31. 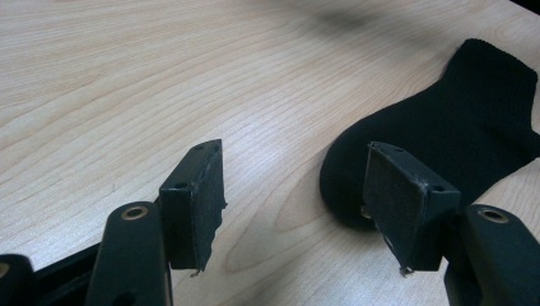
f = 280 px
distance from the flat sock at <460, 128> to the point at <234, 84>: 16.0 cm
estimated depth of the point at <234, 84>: 18.1 cm
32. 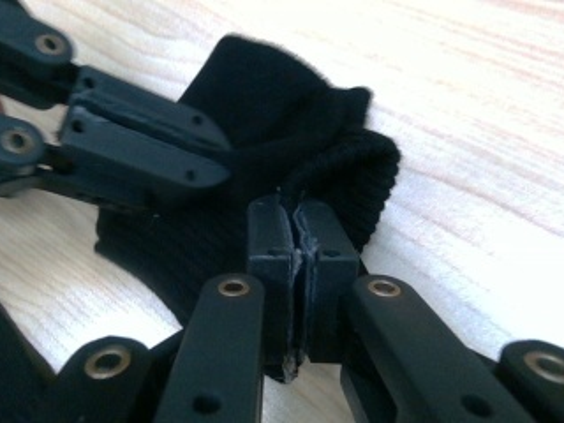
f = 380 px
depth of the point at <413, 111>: 13.5 cm
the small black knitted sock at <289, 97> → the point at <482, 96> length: 7.0 cm
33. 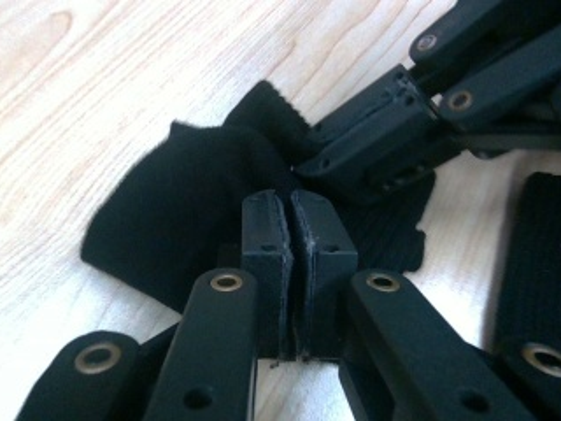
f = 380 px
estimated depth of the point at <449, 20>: 10.9 cm
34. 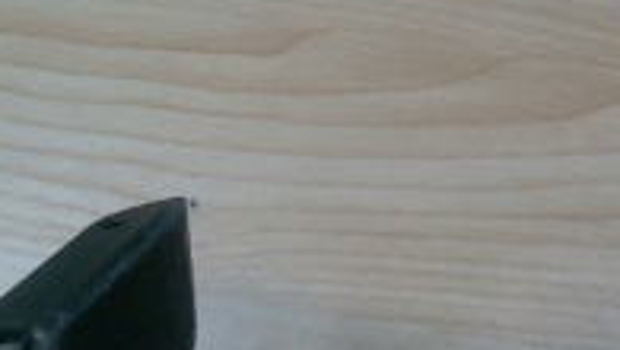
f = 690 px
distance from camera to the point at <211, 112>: 17.6 cm
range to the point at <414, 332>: 13.3 cm
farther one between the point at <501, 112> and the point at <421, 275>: The point at <501, 112>
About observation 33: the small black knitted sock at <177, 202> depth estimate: 10.7 cm
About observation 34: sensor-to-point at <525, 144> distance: 16.5 cm
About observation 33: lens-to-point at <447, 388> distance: 5.0 cm
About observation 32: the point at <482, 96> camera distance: 13.5 cm
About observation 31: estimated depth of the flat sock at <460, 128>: 19.4 cm
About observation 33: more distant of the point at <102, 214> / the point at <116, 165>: The point at <116, 165>
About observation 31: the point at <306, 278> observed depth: 11.8 cm
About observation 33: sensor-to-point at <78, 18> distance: 16.7 cm
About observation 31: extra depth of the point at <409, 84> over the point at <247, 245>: 10.0 cm
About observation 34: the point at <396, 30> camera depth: 19.5 cm
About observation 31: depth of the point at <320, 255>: 12.5 cm
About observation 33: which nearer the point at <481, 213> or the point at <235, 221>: The point at <235, 221>
